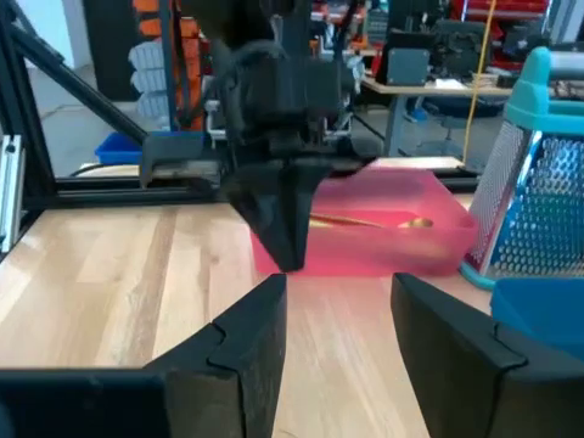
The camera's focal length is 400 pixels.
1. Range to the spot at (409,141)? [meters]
3.131
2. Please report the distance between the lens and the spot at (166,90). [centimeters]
242.2
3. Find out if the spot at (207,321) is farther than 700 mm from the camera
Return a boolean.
False
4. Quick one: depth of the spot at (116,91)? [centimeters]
356.6
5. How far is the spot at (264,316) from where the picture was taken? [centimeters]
7.6
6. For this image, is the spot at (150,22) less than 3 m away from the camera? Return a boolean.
True
